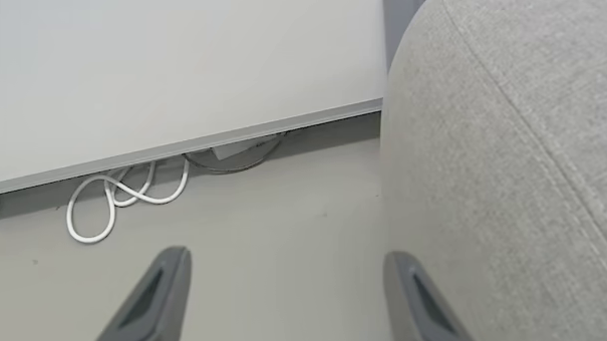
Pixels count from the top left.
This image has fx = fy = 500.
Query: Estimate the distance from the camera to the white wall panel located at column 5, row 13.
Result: It's roughly 58.1 centimetres from the lens.
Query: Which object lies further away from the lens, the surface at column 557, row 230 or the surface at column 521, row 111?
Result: The surface at column 521, row 111 is further away.
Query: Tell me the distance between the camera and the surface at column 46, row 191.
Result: 82.0 centimetres from the camera.
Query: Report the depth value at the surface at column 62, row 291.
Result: Close to 63.0 centimetres.
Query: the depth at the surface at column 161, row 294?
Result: The depth is 8.8 centimetres.
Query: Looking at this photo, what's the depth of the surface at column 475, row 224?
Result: Its depth is about 21.1 centimetres.
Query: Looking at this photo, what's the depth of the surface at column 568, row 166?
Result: I'd say 17.8 centimetres.
